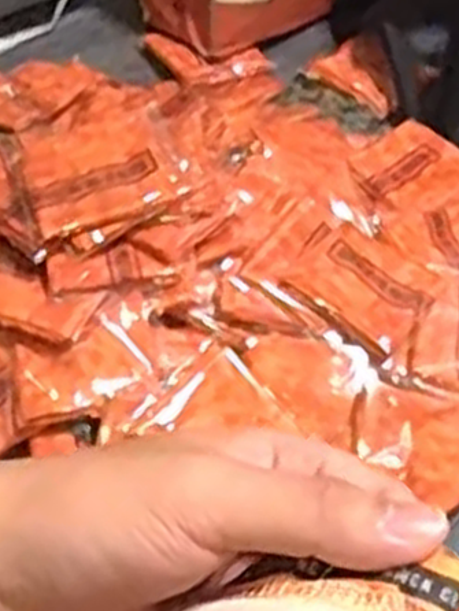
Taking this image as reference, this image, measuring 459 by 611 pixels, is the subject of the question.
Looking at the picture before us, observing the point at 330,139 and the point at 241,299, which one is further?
the point at 330,139

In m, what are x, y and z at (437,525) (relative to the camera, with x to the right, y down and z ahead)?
(0.051, 0.054, 0.251)

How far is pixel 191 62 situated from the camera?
1.263 m

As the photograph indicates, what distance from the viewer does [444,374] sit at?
0.943 m

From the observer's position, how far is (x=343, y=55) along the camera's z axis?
1264 mm

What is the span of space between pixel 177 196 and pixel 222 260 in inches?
2.97

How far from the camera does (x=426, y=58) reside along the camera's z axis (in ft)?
3.984

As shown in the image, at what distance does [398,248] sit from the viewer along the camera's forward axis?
3.412 feet

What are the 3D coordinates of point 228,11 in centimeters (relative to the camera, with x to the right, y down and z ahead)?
(-0.1, -35.4, 123.6)

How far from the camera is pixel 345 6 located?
127.7 centimetres

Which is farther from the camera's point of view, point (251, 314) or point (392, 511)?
point (251, 314)

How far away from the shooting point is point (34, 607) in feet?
0.891

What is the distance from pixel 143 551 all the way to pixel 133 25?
1.232 meters

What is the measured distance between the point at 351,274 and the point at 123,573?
74.9 cm

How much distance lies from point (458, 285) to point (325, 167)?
194mm

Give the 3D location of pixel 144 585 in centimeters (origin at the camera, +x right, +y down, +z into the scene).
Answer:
(-2.1, 7.1, 26.1)

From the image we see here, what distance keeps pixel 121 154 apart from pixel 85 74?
1.247 feet

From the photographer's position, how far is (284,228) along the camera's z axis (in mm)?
1013

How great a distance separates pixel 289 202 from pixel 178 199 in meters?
0.147

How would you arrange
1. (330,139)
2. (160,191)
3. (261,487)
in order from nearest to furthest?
1. (261,487)
2. (160,191)
3. (330,139)

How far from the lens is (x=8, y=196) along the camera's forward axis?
0.994 m

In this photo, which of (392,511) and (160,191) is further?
(160,191)

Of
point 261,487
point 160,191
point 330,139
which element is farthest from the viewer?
point 330,139
